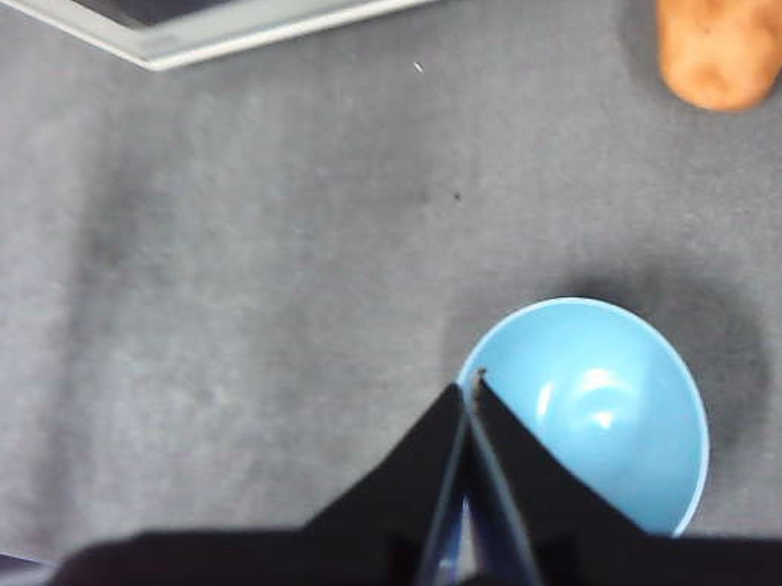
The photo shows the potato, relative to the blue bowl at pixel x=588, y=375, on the right.
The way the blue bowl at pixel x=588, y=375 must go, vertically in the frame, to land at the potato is up.
